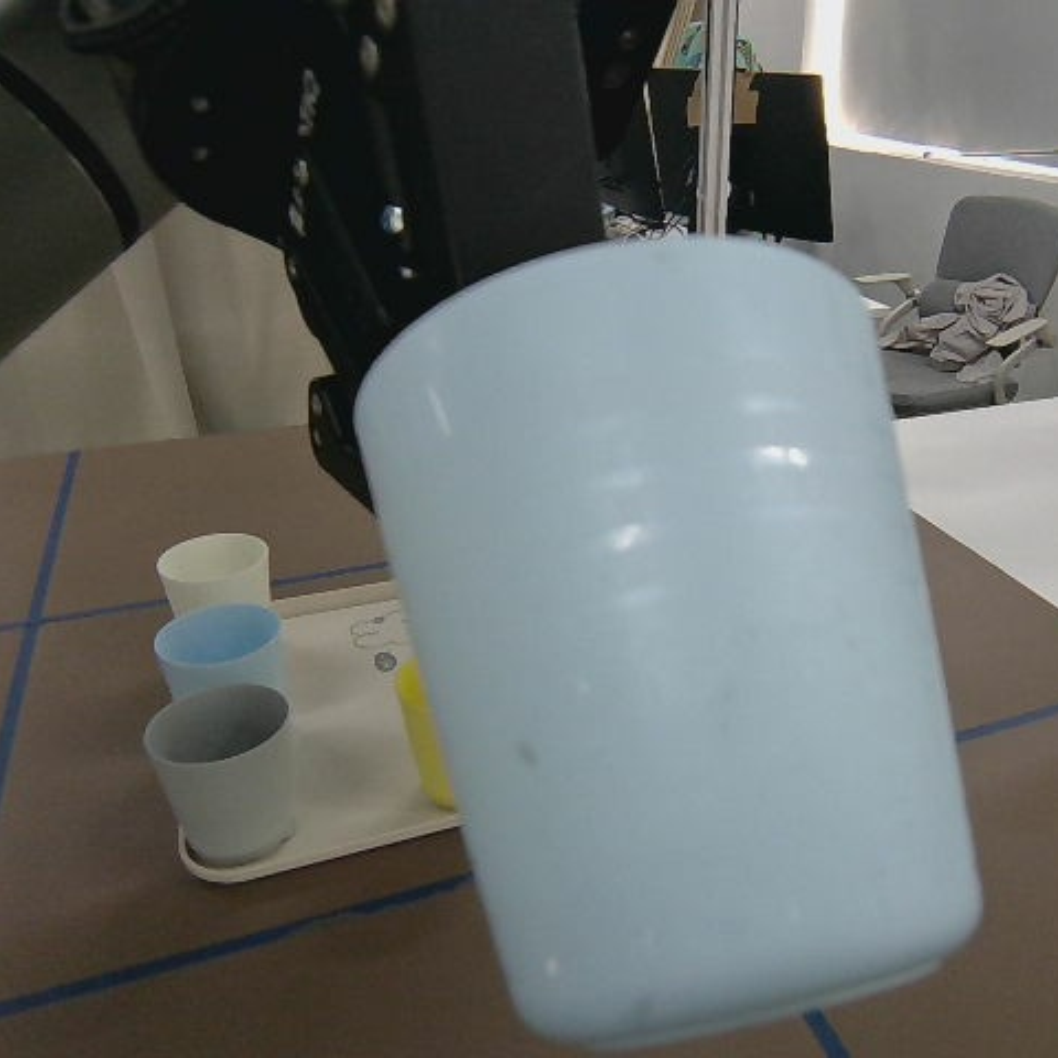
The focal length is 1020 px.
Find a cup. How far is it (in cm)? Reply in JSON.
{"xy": [232, 726], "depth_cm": 60.8}
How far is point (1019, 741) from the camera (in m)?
0.708
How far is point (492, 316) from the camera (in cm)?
12.7
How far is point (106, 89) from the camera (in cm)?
30.4
